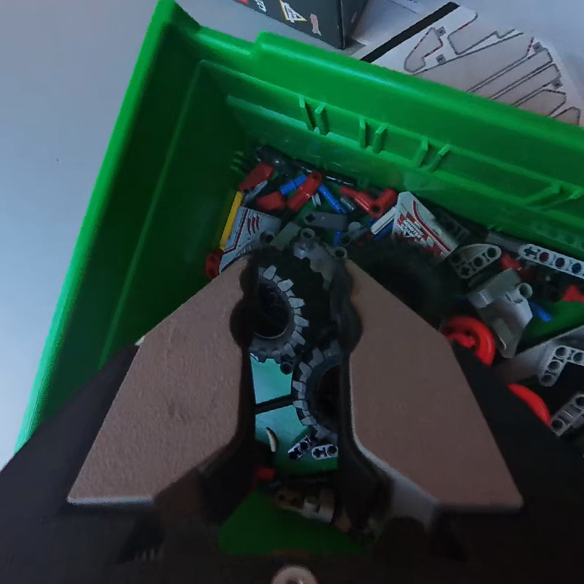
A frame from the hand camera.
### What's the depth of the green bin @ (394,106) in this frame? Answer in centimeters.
13.3 cm

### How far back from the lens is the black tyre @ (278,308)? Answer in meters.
0.177 m

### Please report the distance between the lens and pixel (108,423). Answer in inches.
3.0 in

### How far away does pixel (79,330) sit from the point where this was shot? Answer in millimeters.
153 mm

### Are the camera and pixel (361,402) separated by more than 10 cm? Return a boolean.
false

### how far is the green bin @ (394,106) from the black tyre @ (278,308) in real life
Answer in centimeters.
8.8 cm

